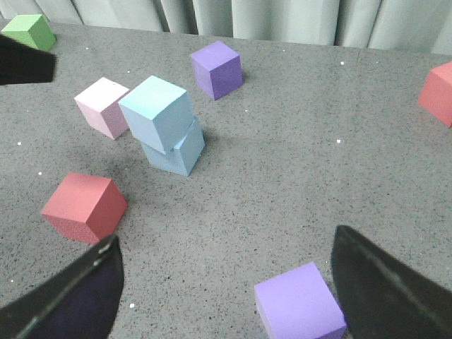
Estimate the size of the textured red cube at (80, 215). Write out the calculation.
Physical span ≈ 8.9 cm
Edges: (66, 236), (107, 178)
Span in pixels = √((107 − 66)² + (236 − 178)²) = 71 px
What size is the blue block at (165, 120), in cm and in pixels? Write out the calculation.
Physical span ≈ 8.3 cm
Edges: (138, 85), (180, 139)
Span in pixels = √((180 − 138)² + (139 − 85)²) = 68 px
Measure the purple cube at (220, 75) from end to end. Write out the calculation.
Physical span ≈ 8.3 cm
Edges: (206, 46), (229, 92)
Span in pixels = √((229 − 206)² + (92 − 46)²) = 51 px
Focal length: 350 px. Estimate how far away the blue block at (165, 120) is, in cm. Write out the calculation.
Distance from the camera = focal length × physical span ÷ span in pixels = 350 × 8.3 ÷ 68 = 42.7 cm
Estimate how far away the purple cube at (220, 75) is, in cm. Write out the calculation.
Distance from the camera = focal length × physical span ÷ span in pixels = 350 × 8.3 ÷ 51 = 57.0 cm
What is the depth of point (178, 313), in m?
0.368
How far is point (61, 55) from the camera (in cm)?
71.7
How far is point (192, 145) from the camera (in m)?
0.473
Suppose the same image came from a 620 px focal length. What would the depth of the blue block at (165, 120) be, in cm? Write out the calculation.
Distance from the camera = focal length × physical span ÷ span in pixels = 620 × 8.3 ÷ 68 = 75.7 cm
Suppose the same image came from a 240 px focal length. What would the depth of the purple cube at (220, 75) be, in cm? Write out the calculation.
Distance from the camera = focal length × physical span ÷ span in pixels = 240 × 8.3 ÷ 51 = 39.1 cm
